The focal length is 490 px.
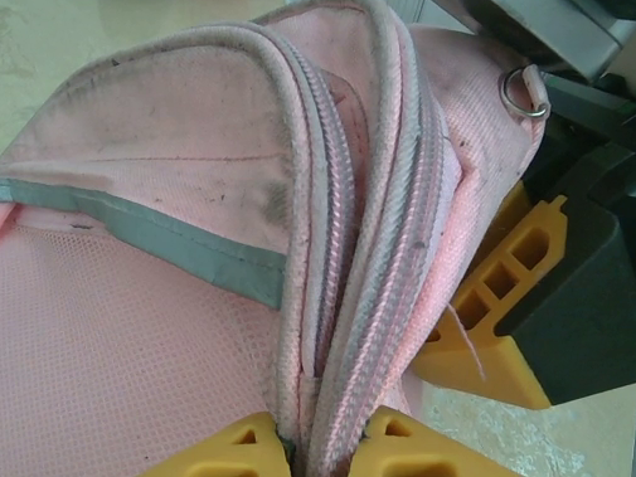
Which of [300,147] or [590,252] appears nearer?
[300,147]

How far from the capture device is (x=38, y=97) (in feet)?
1.379

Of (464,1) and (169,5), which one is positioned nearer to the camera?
(464,1)

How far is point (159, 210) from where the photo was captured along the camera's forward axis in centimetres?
16.7

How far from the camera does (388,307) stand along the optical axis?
0.262 feet

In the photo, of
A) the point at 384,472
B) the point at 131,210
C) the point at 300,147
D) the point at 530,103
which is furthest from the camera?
the point at 131,210

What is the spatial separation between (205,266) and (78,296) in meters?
0.067

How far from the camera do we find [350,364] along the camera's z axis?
7.7 cm

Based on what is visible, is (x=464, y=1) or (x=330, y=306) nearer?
(x=330, y=306)

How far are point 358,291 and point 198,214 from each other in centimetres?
9.1

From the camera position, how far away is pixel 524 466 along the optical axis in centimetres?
28.6

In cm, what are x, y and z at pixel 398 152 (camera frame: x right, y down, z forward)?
(1.4, -1.4, 8.3)

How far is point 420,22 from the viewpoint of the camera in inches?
25.79

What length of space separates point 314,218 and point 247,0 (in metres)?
0.579

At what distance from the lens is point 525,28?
0.104 meters

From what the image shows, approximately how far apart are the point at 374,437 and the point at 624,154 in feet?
0.325

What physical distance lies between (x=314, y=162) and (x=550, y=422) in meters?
0.294

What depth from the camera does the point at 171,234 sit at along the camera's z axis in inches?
6.48

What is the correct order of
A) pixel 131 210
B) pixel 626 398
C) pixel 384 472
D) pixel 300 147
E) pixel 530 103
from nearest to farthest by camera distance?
pixel 384 472 → pixel 300 147 → pixel 530 103 → pixel 131 210 → pixel 626 398

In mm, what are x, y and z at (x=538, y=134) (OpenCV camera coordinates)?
(51, -24, 114)

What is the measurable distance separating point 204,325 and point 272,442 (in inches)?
3.35

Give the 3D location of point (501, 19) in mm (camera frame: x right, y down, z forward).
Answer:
(40, -48, 108)

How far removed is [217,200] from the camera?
0.508 feet
